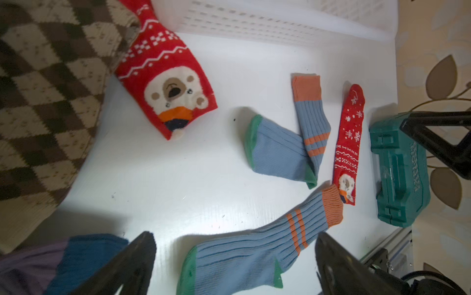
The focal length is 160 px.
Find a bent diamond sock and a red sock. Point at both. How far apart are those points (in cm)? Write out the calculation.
Bent diamond sock: at (275, 151), depth ≈ 25.4 cm
Red sock: at (346, 167), depth ≈ 34.6 cm
Difference in the image plane ≈ 17.5 cm
Depth difference = 34.6 - 25.4 = 9.2 cm
Straight-line distance = sqrt(difference in the image plane^2 + depth difference^2) = sqrt(17.5^2 + 9.2^2) = 19.8 cm
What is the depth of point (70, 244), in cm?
12.2
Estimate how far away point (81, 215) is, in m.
0.15
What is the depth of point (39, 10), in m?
0.11
